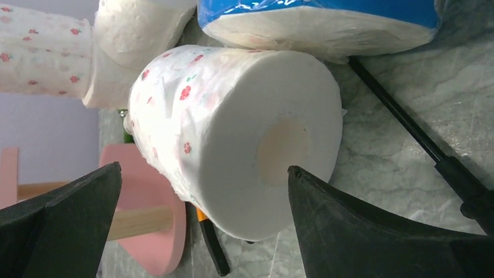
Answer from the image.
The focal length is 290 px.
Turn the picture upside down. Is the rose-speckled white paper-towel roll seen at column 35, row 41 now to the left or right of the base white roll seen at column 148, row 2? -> Right.
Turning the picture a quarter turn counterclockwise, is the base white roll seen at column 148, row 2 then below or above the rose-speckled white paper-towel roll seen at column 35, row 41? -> Above.
